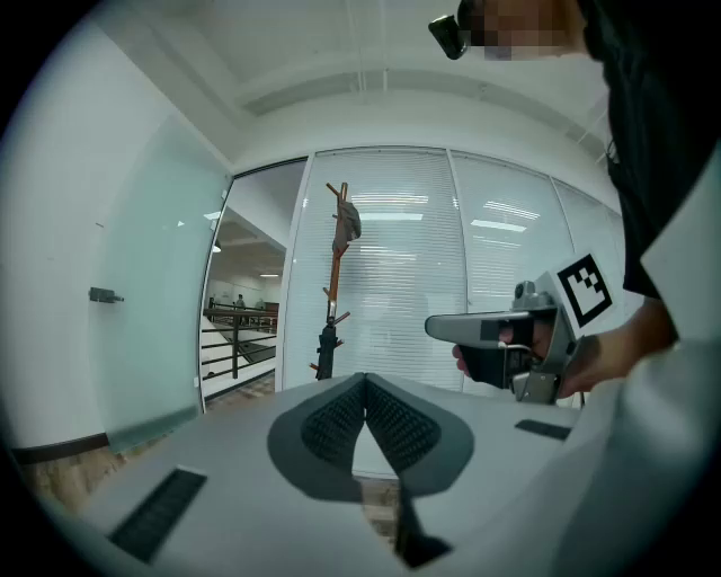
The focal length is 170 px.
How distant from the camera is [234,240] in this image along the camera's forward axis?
2860 mm

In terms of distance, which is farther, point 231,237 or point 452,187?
point 231,237

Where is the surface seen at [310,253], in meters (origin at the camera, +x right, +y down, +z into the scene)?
(-0.311, -0.218, 1.011)

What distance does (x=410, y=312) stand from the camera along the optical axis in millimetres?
873

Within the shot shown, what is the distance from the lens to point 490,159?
0.925 meters

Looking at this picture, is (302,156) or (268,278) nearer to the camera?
(302,156)

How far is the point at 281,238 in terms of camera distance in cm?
255.5

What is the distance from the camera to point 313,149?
3.740ft

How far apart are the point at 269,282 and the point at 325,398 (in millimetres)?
3306

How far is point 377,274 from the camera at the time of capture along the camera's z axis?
93.2cm

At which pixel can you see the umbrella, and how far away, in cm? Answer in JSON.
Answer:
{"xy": [328, 353], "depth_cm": 60.5}

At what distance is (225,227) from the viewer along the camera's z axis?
2405mm

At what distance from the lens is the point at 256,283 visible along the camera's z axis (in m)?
2.938

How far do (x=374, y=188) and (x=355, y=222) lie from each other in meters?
0.503

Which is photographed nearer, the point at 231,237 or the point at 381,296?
the point at 381,296

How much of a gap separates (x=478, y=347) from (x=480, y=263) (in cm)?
92.6

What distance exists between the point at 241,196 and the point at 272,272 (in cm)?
154.2

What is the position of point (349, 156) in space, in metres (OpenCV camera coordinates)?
(-0.085, -1.010, 1.103)
